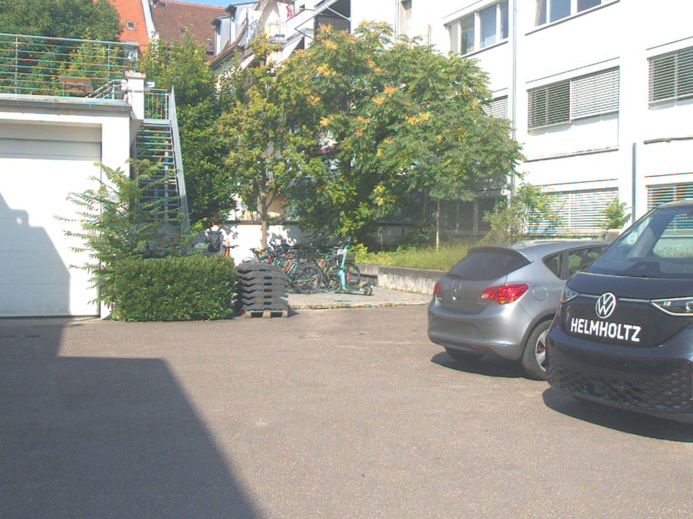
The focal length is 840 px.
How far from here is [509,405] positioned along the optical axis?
7.72 m

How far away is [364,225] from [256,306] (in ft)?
36.2

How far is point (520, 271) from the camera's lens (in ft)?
29.9

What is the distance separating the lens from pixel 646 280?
265 inches

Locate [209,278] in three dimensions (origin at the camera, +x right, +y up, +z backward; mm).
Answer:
(-2443, -316, -15181)

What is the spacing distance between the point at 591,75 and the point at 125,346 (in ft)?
53.3

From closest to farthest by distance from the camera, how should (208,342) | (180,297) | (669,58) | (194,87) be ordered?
(208,342) → (180,297) → (669,58) → (194,87)

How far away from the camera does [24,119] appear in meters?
16.1

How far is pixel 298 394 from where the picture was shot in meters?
8.12

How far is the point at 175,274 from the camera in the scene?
15.0 m

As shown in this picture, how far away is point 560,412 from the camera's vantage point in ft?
24.4

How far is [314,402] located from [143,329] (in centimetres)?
651

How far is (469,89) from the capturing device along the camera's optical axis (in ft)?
82.8

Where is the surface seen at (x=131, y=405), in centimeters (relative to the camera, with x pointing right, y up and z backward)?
(-188, -122, -751)

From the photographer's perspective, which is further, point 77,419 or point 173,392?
point 173,392

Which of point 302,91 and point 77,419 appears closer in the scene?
point 77,419

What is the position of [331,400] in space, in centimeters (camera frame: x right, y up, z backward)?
(-14, -125, -788)

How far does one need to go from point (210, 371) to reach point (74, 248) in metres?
8.68

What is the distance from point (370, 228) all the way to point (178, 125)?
677 cm

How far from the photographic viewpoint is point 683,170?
19.9m

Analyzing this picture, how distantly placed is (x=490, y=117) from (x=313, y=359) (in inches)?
605

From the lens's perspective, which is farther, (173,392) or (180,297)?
(180,297)

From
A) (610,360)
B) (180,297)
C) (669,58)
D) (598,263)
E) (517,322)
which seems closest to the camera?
(610,360)
